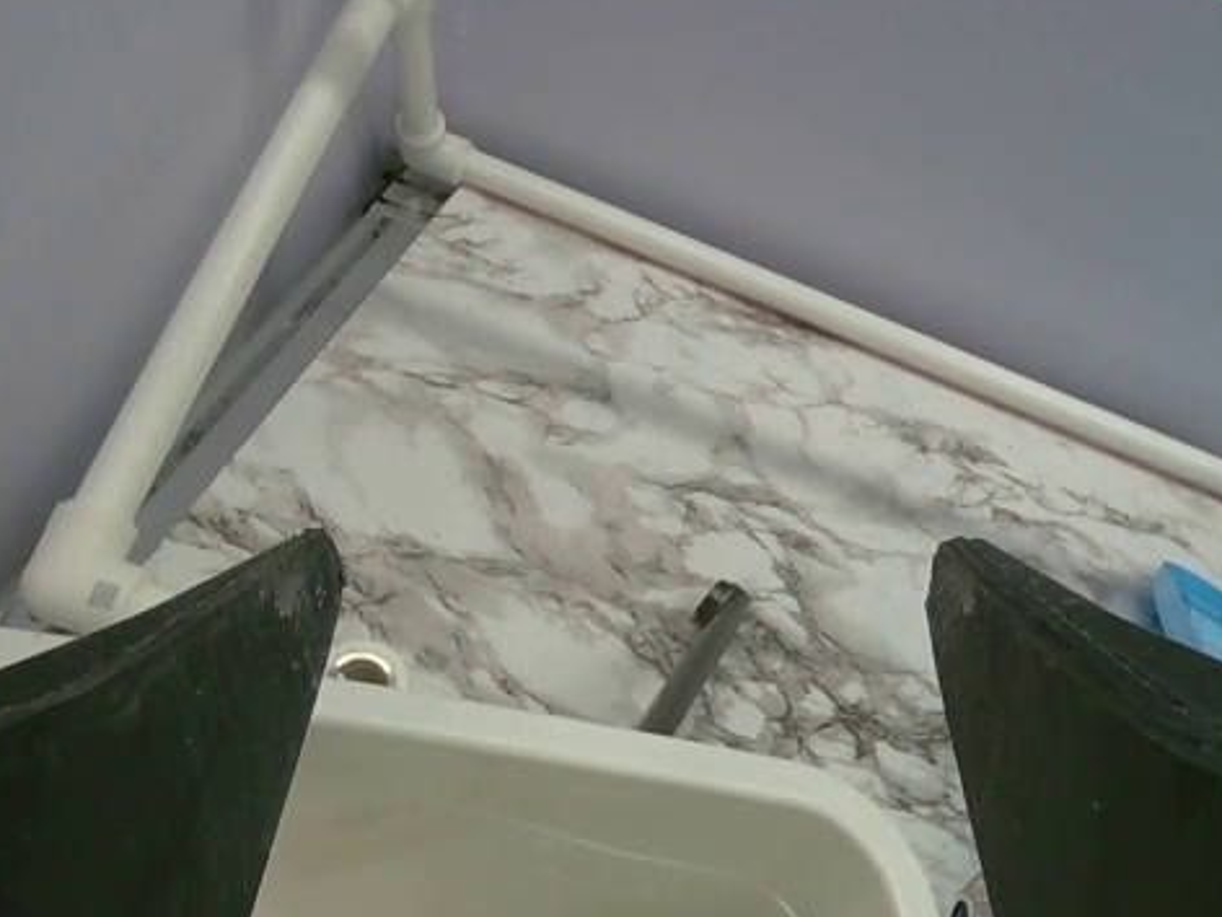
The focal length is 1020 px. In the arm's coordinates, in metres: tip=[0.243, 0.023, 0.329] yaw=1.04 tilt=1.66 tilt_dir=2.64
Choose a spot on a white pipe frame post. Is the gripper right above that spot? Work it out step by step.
White pipe frame post: at (84, 581)
Spot straight below the gripper: below the picture
Error right in the picture ≈ -0.161 m
Error up in the picture ≈ 0.160 m
Picture right, in the arm's axes = (cos(yaw), sin(yaw)) = (cos(1.04), sin(1.04)) = (0.506, 0.862)
Picture up, in the arm's axes = (-sin(yaw), cos(yaw)) = (-0.862, 0.506)
Move = error right · picture right + error up · picture up = -0.161 · (0.506, 0.862) + 0.160 · (-0.862, 0.506) = (-0.219, -0.058) m
Goal = tip + move = (0.243, 0.023) + (-0.219, -0.058) = (0.024, -0.035) m
Distance to move = √((-0.219)² + (-0.058)²) = 0.227 m
Lined up (within 0.02 m)? 0.227 ≥ 0.02, so no
